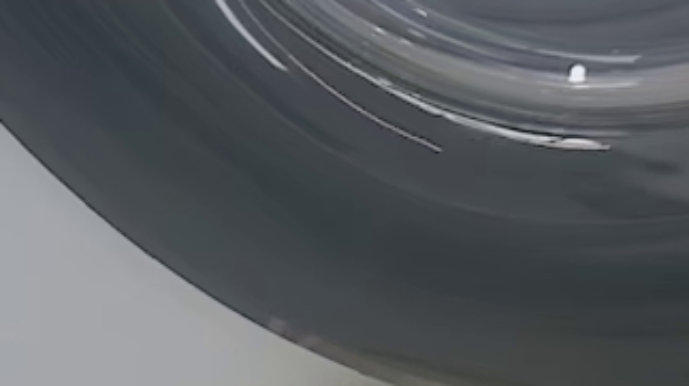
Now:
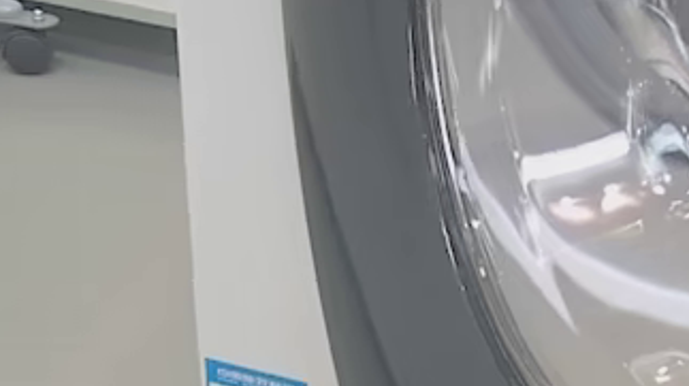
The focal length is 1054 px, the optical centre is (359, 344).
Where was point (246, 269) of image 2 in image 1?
out of view
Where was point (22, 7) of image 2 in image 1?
out of view
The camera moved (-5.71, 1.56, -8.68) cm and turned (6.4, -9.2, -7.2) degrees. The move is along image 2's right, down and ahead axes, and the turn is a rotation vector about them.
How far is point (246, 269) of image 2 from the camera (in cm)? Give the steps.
In image 1: out of view, so can't triangulate
Depth ≈ 50.5 cm
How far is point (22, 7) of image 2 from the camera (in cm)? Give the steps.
In image 1: out of view, so can't triangulate
Depth ≈ 98.1 cm
